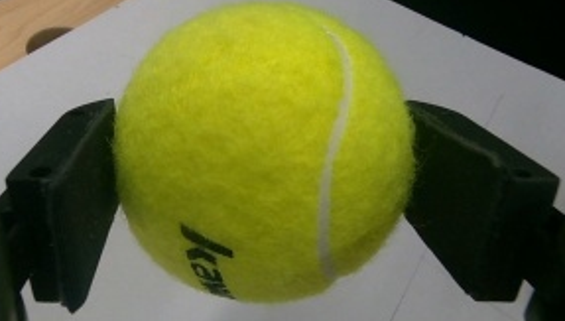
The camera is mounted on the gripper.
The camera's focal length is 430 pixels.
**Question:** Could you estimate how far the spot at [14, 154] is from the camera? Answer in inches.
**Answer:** 9.5in.

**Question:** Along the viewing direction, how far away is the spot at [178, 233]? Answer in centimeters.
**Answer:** 8.9cm.

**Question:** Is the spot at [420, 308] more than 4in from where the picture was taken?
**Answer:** Yes.

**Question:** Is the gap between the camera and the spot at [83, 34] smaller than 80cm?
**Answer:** Yes.

